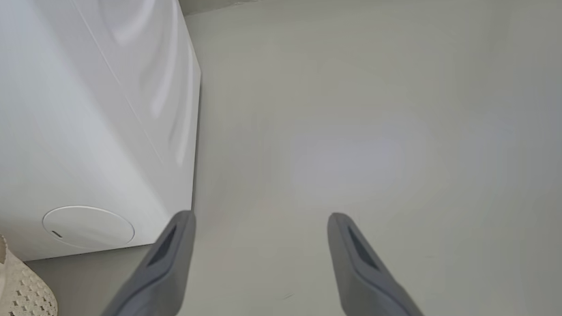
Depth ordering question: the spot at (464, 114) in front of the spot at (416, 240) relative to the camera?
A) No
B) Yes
A
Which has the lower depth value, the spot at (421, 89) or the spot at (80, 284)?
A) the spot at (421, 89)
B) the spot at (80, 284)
B
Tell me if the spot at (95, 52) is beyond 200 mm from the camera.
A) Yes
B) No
A
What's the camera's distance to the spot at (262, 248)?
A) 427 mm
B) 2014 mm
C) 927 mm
A
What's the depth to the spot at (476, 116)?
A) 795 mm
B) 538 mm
B
